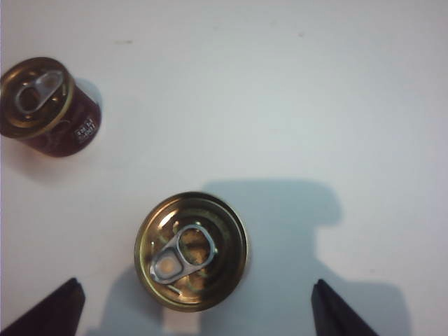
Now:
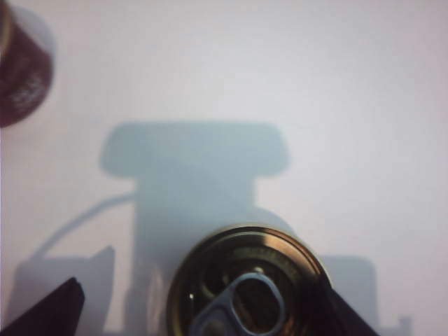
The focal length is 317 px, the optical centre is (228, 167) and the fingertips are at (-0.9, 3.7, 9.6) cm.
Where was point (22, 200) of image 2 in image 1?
[83, 201]
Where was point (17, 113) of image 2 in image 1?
[79, 143]
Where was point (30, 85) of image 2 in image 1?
[86, 124]
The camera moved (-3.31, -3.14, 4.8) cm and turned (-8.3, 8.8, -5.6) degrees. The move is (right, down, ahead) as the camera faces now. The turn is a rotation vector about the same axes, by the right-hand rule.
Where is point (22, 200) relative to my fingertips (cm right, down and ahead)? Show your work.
Same point in image 1: (83, 201)
Lens distortion: small
Without the rotation = (83, 201) rotated by (8.3, -8.8, 5.6) degrees = (19, 138)
Parallax in y = 138 - 200 = -62 px
Pixels from centre = 138 - 167 = -29 px
Depth = (focal length * move down - pixels from centre * move ahead) / parallax = (317 * (-3.14) - (-29) * 4.8) / (-62) = (-995.38 - (-139.2)) / (-62) = -856.18 / (-62) = 13.8 cm
Right of the camera = (x - centre x) * depth / focal length = (22 - 228) * 13.8 / 317 = -9.0 cm
Down from the camera = (y - centre y) * depth / focal length = (200 - 167) * 13.8 / 317 = 1.4 cm
Offset = (right, down, depth) - fingertips = (-9.0, 1.4, 13.8) - (-0.9, 3.7, 9.6) = (-8.1, -2.3, 4.2) cm
Between the fingers? no
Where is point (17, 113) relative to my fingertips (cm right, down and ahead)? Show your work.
Same point in image 1: (79, 143)
Lens distortion: small
Without the rotation = (79, 143) rotated by (8.3, -8.8, 5.6) degrees = (15, 73)
Parallax in y = 73 - 113 = -40 px
Pixels from centre = 73 - 167 = -94 px
Depth = (focal length * move down - pixels from centre * move ahead) / parallax = (317 * (-3.14) - (-94) * 4.8) / (-40) = (-995.38 - (-451.2)) / (-40) = -544.18 / (-40) = 13.6 cm
Right of the camera = (x - centre x) * depth / focal length = (17 - 228) * 13.6 / 317 = -9.1 cm
Down from the camera = (y - centre y) * depth / focal length = (113 - 167) * 13.6 / 317 = -2.3 cm
Offset = (right, down, depth) - fingertips = (-9.1, -2.3, 13.6) - (-0.9, 3.7, 9.6) = (-8.2, -6.0, 4.0) cm
Between the fingers? no
